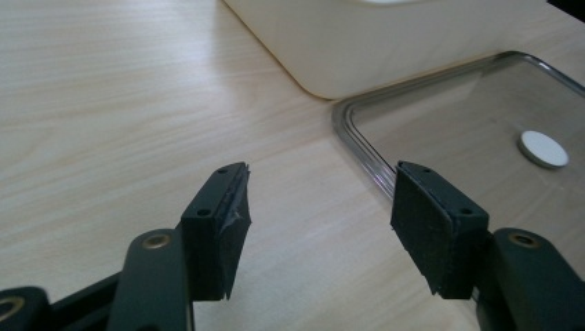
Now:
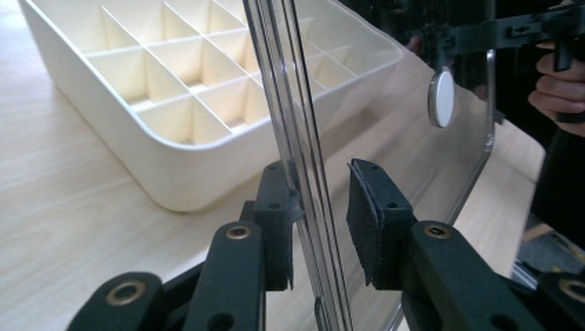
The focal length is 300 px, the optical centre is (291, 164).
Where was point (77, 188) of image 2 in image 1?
[238, 68]
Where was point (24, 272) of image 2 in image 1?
[203, 115]
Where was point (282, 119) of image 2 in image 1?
moved
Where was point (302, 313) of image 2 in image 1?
hidden
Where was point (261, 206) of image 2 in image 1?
on the gripper
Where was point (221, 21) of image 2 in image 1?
out of view
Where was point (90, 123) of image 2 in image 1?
[247, 24]
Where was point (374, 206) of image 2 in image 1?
on the gripper
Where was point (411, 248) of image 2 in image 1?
on the gripper
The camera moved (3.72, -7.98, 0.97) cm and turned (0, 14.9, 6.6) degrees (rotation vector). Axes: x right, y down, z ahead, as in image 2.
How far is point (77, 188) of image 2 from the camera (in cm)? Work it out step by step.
Same point in image 1: (238, 68)
Lens distortion: small
Corrected for the turn = (238, 68) rotated by (0, -14.9, -6.6) degrees = (140, 71)
Shift in y = 71 - 188 = -117 px
Pixels from centre = 71 - 164 = -93 px
Depth = (focal length * move down - pixels from centre * move ahead) / shift = (300 * (-7.98) - (-93) * 0.97) / (-117) = (-2394 - (-90.21)) / (-117) = -2303.79 / (-117) = 19.7 cm
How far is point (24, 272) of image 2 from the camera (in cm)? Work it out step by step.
Same point in image 1: (203, 115)
Lens distortion: small
Corrected for the turn = (203, 115) rotated by (0, -14.9, -6.6) degrees = (103, 126)
Shift in y = 126 - 272 = -146 px
Pixels from centre = 126 - 164 = -38 px
Depth = (focal length * move down - pixels from centre * move ahead) / shift = (300 * (-7.98) - (-38) * 0.97) / (-146) = (-2394 - (-36.86)) / (-146) = -2357.14 / (-146) = 16.1 cm
